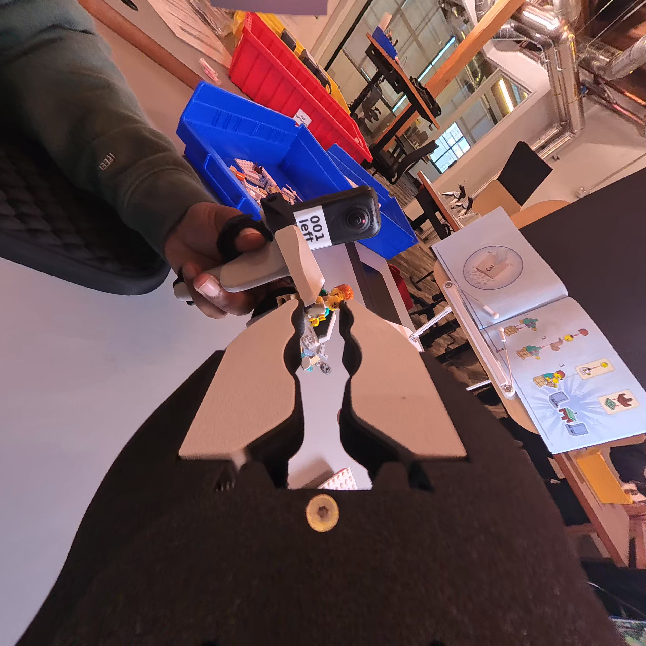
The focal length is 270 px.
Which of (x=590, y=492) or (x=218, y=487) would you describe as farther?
(x=590, y=492)

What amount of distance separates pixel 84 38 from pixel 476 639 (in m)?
0.425

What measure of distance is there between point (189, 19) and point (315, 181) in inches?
20.26

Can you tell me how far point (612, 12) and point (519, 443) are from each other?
495.9 cm

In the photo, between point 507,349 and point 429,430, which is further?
point 507,349

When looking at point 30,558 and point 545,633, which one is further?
point 30,558

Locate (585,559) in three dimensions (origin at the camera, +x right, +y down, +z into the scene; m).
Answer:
(1.233, 1.113, 1.274)

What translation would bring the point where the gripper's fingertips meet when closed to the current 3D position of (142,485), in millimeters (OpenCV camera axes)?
(-38, 43, -87)

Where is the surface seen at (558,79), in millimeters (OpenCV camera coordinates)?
(2943, -3052, 3394)

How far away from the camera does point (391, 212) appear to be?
0.866 meters

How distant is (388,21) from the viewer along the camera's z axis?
2868mm

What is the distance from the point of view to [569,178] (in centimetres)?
381.9

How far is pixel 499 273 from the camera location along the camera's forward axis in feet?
1.468

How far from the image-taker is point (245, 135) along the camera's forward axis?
487mm

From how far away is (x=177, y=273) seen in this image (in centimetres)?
23.8

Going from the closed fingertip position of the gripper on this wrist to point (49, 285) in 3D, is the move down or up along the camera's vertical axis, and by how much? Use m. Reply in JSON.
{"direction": "up", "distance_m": 0.022}

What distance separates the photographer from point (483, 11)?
149.00 inches

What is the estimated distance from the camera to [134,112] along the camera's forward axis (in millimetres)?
252

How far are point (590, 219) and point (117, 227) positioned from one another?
63.3cm

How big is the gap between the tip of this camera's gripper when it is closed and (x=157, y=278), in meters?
0.212

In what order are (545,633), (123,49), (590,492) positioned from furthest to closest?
1. (590,492)
2. (123,49)
3. (545,633)

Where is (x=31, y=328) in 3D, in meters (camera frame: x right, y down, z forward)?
(-0.213, 0.004, 0.198)

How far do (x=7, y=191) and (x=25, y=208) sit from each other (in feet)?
0.055

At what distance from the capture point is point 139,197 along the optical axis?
226mm

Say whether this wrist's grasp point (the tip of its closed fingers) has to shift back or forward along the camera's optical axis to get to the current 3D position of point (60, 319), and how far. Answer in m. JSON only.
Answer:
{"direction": "forward", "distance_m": 0.068}

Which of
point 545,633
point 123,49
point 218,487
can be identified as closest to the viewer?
point 545,633

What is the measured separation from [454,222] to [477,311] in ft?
5.424
